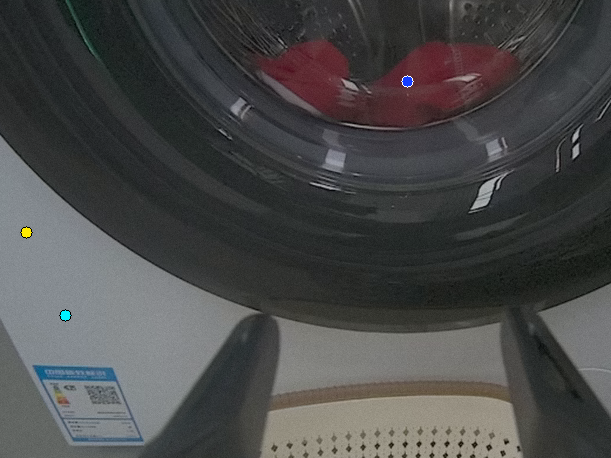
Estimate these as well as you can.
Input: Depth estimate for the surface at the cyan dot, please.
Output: 17.7 inches
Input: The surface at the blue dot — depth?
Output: 16.1 inches
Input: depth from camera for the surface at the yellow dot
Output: 15.9 inches
